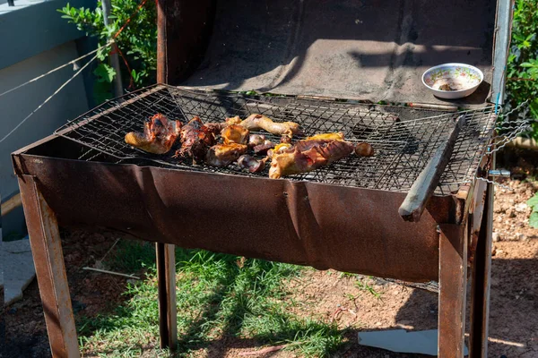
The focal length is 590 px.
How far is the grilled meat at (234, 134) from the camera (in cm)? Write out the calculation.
Edges: (220, 134), (249, 134)
True size ≈ 14.9 cm
Apparent size = 249 - 220 = 29 px
Distance = focal length * true size / apparent size = 590 * 14.9 / 29 = 303.1 cm
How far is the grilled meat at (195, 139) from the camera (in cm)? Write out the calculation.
Edges: (196, 116), (182, 158)
True size ≈ 21.9 cm
Apparent size = sqrt((196 - 182)^2 + (158 - 116)^2) = 44 px
Distance = focal length * true size / apparent size = 590 * 21.9 / 44 = 293.7 cm
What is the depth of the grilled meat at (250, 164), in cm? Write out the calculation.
Edges: (236, 160), (265, 163)
True size ≈ 13.7 cm
Apparent size = sqrt((265 - 236)^2 + (163 - 160)^2) = 29 px
Distance = focal length * true size / apparent size = 590 * 13.7 / 29 = 278.7 cm
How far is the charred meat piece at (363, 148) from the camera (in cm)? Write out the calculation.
Edges: (354, 150), (374, 150)
True size ≈ 9.3 cm
Apparent size = 374 - 354 = 20 px
Distance = focal length * true size / apparent size = 590 * 9.3 / 20 = 274.4 cm
